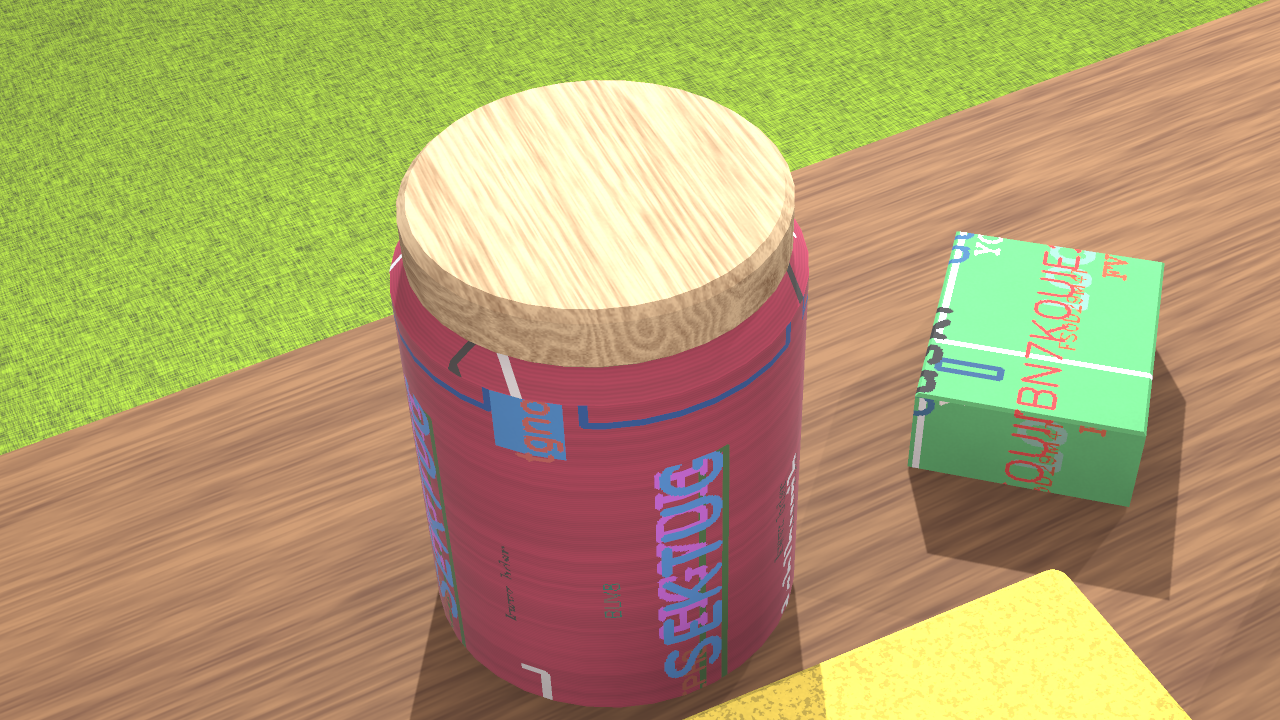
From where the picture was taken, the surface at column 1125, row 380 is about 447 mm away.
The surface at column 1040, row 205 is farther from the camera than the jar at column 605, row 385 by 211 mm.
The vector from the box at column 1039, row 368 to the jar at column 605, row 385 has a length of 160 mm.
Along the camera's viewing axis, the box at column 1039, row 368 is 452 mm out.
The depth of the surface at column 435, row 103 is 2181 mm.
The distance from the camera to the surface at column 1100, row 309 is 468 mm.
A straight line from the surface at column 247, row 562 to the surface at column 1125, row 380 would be 232 mm long.
